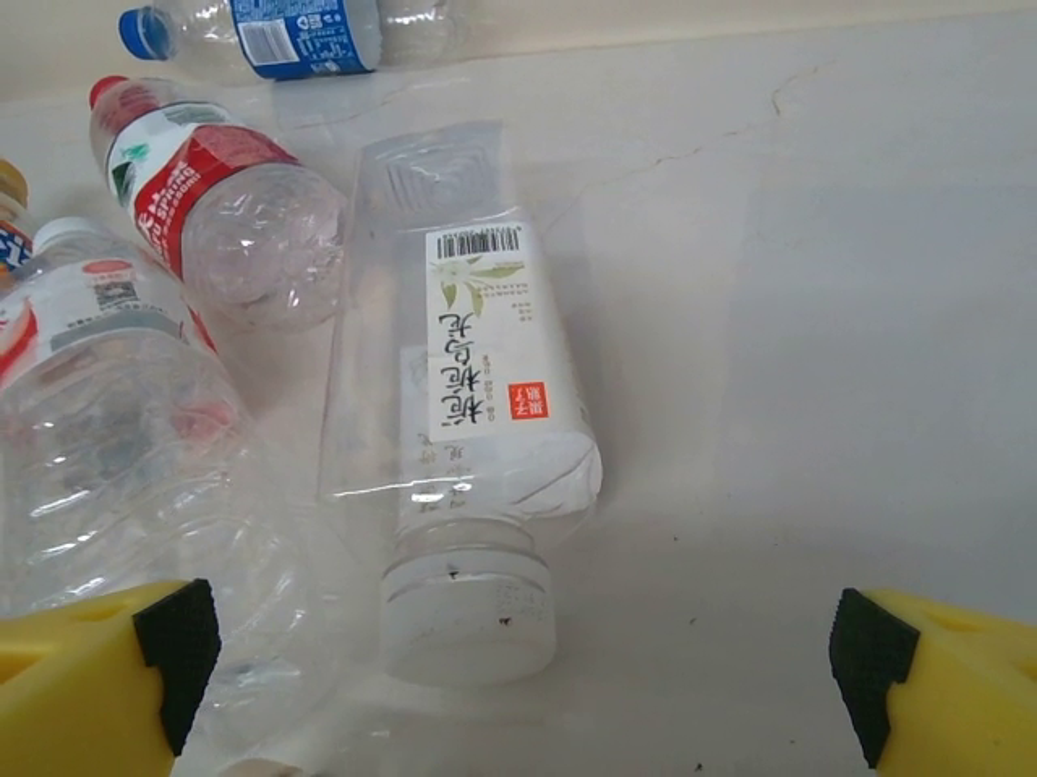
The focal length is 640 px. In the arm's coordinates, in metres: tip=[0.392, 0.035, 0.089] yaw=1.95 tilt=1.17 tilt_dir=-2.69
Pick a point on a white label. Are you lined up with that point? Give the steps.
White label: pixel (477, 423)
Where the gripper would land, going straight down: (573, 732)
Gap right in the picture ≈ -0.015 m
Gap up in the picture ≈ 0.059 m
Picture right, in the arm's axes = (cos(yaw), sin(yaw)) = (cos(1.95), sin(1.95)) = (-0.370, 0.929)
Picture up, in the arm's axes = (-sin(yaw), cos(yaw)) = (-0.929, -0.370)
Move = gap right × picture right + gap up × picture up = -0.015 × (-0.370, 0.929) + 0.059 × (-0.929, -0.370) = (-0.049, -0.036) m
Goal = tip + move = (0.392, 0.035) + (-0.049, -0.036) = (0.343, -0.001) m
Length of the move = √((-0.049)² + (-0.036)²) = 0.061 m
Lined up (within 0.02 m)? 0.061 ≥ 0.02, so no
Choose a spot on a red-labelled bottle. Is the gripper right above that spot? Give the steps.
Red-labelled bottle: pixel (211, 186)
Where the gripper would land, going straight down: (573, 732)
Gap right in the picture ≈ -0.123 m
Gap up in the picture ≈ 0.177 m
Picture right, in the arm's axes = (cos(yaw), sin(yaw)) = (cos(1.95), sin(1.95)) = (-0.370, 0.929)
Picture up, in the arm's axes = (-sin(yaw), cos(yaw)) = (-0.929, -0.370)
Move = gap right × picture right + gap up × picture up = -0.123 × (-0.370, 0.929) + 0.177 × (-0.929, -0.370) = (-0.119, -0.180) m
Goal = tip + move = (0.392, 0.035) + (-0.119, -0.180) = (0.273, -0.145) m
Length of the move = √((-0.119)² + (-0.180)²) = 0.216 m
Lined up (within 0.02 m)? 0.216 ≥ 0.02, so no
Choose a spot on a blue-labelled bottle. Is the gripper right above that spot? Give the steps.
Blue-labelled bottle: pixel (300, 25)
Where the gripper would land, going straight down: (573, 732)
Gap right in the picture ≈ -0.140 m
Gap up in the picture ≈ 0.375 m
Picture right, in the arm's axes = (cos(yaw), sin(yaw)) = (cos(1.95), sin(1.95)) = (-0.370, 0.929)
Picture up, in the arm's axes = (-sin(yaw), cos(yaw)) = (-0.929, -0.370)
Move = gap right × picture right + gap up × picture up = -0.140 × (-0.370, 0.929) + 0.375 × (-0.929, -0.370) = (-0.297, -0.269) m
Goal = tip + move = (0.392, 0.035) + (-0.297, -0.269) = (0.095, -0.234) m
Length of the move = √((-0.297)² + (-0.269)²) = 0.401 m
Lined up (within 0.02 m)? 0.401 ≥ 0.02, so no
